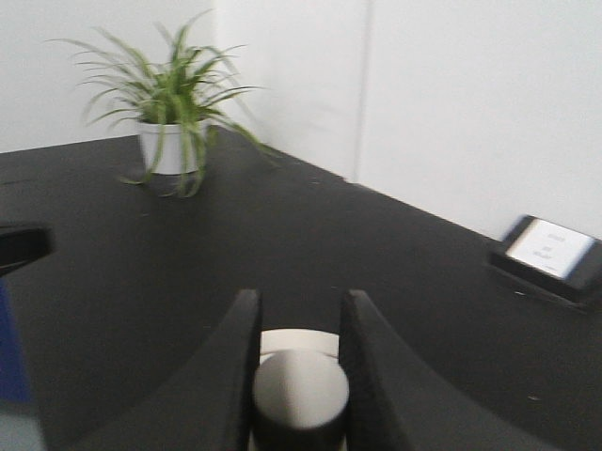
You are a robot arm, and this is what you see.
[INFO] closer: the spot at column 166, row 27 or the spot at column 43, row 368: the spot at column 43, row 368
[INFO] depth difference (the spot at column 319, row 193 farther than the spot at column 55, row 300): 40.0cm
[INFO] the spot at column 364, row 173 distance from viewpoint: 110.1cm
